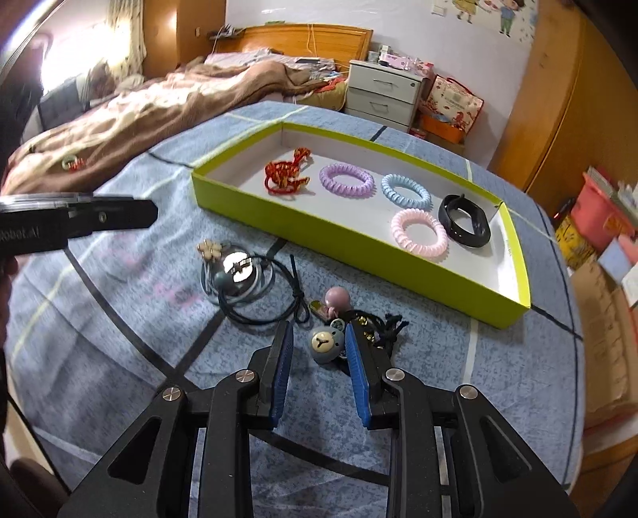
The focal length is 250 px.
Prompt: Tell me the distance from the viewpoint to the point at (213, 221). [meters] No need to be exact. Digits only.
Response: 0.18

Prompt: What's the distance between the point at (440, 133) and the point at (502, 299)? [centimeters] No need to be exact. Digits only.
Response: 153

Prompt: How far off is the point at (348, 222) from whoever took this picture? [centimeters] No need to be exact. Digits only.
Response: 19

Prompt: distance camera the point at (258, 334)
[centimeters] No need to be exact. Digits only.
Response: 13

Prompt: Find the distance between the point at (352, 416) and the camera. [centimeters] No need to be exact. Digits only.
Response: 11

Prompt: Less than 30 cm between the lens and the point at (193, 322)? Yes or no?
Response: Yes

